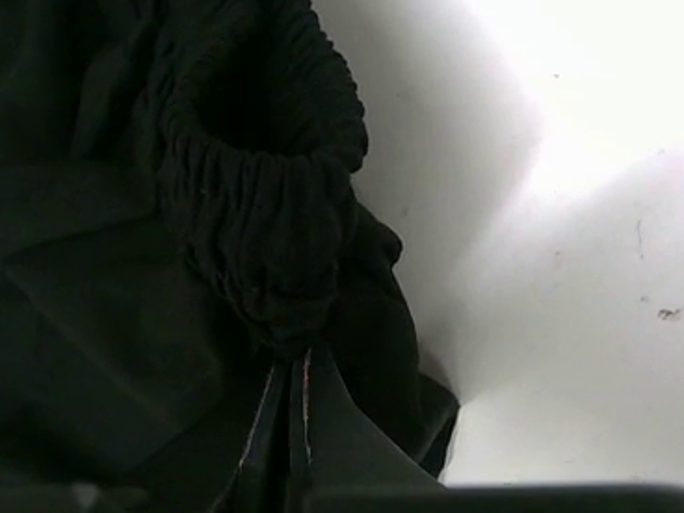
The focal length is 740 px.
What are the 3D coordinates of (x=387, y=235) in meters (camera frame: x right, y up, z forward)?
(0.012, 0.006, 0.201)

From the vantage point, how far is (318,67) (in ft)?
0.52

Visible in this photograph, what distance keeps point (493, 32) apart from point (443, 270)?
6.7 cm

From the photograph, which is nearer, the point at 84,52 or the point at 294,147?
the point at 294,147

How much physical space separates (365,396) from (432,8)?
98 millimetres

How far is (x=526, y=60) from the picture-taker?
17.6cm

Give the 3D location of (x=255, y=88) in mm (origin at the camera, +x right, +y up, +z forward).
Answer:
(-19, 37, 162)

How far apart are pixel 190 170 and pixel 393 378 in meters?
0.08

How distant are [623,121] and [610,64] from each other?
0.55 inches

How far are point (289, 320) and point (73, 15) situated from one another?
129mm

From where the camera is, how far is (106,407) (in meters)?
0.25

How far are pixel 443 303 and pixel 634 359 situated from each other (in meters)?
0.05

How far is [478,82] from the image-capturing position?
0.601 feet

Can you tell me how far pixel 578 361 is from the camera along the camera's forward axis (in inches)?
8.04

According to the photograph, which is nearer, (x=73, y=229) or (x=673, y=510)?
(x=673, y=510)

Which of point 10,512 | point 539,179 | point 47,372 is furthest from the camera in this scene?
point 47,372

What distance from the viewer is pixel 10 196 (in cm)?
21.4

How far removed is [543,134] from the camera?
0.18 metres

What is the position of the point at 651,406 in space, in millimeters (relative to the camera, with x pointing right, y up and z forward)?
(84, -41, 201)

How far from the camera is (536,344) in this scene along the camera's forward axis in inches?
8.18

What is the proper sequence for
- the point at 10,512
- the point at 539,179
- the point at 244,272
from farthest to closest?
the point at 539,179 > the point at 244,272 > the point at 10,512

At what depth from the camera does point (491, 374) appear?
21.8 centimetres

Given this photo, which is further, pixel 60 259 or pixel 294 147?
pixel 60 259
